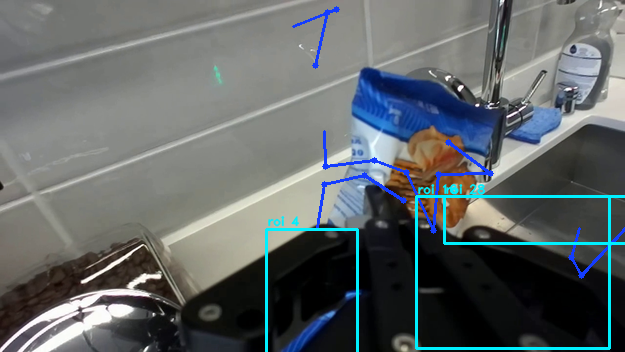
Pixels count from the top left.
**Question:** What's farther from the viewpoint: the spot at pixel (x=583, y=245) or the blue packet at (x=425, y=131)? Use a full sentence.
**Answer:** Of the spot at pixel (x=583, y=245) and the blue packet at (x=425, y=131), the camera is farther from the spot at pixel (x=583, y=245).

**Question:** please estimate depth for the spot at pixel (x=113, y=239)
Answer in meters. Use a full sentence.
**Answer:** The camera is separated from the spot at pixel (x=113, y=239) by 0.338 m.

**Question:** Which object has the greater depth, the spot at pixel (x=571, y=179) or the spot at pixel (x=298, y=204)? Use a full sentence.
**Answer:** Between the spot at pixel (x=298, y=204) and the spot at pixel (x=571, y=179), the one that lies farther from the camera is the spot at pixel (x=571, y=179).

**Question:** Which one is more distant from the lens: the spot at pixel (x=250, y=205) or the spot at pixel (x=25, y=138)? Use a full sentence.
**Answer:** For the spot at pixel (x=250, y=205) versus the spot at pixel (x=25, y=138), the deeper object is the spot at pixel (x=250, y=205).

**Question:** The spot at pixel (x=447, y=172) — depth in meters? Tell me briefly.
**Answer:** The spot at pixel (x=447, y=172) sits 0.171 m from the camera.

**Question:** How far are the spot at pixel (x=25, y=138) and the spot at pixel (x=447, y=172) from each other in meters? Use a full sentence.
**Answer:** Between the spot at pixel (x=25, y=138) and the spot at pixel (x=447, y=172), the distance is 0.352 m.

